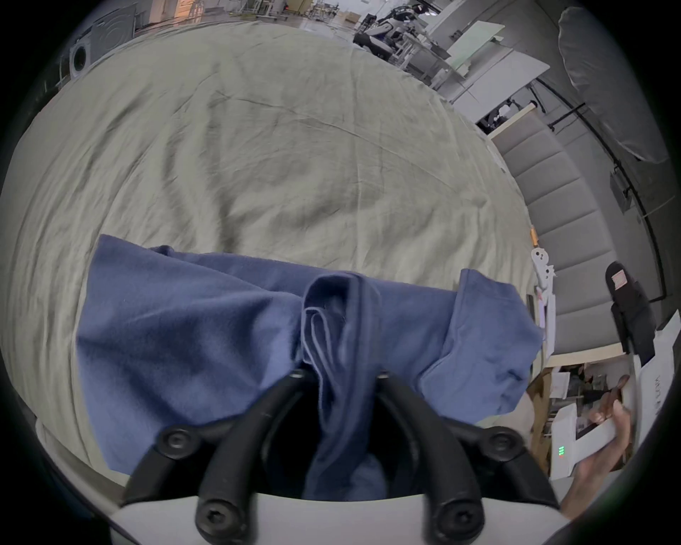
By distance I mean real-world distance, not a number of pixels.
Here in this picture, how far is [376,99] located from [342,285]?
0.363 metres

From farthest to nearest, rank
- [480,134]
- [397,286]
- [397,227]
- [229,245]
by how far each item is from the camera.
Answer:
[480,134] → [397,227] → [397,286] → [229,245]

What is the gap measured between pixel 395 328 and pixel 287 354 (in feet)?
0.267

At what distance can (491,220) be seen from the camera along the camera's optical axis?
33.0 centimetres

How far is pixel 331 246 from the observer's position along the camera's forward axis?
15.3 cm

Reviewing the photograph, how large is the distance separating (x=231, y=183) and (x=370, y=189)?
12.8cm

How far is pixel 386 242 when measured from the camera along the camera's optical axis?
178mm

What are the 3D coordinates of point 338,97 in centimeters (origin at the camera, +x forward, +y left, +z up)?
(22.5, 0.3, 26.2)

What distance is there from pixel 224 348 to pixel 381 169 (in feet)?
0.732

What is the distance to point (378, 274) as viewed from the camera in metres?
0.165

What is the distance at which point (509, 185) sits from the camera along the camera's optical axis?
567mm

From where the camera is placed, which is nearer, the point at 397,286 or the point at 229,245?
the point at 229,245

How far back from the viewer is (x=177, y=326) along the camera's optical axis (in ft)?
0.281

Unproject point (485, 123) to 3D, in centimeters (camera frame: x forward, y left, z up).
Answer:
(298.3, -333.5, 346.2)

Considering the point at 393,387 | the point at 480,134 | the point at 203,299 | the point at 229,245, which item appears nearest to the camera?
the point at 393,387

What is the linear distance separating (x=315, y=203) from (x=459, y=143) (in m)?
0.507

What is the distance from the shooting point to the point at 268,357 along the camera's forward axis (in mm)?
108

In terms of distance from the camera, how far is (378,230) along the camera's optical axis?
0.582 feet

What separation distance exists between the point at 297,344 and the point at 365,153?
20.6 cm

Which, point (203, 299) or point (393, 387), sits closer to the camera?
point (393, 387)

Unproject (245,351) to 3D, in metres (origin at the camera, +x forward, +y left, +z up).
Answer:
(0.104, 0.055, -0.045)

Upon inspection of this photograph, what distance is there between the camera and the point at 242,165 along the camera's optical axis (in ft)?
0.448

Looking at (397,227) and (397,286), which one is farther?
(397,227)
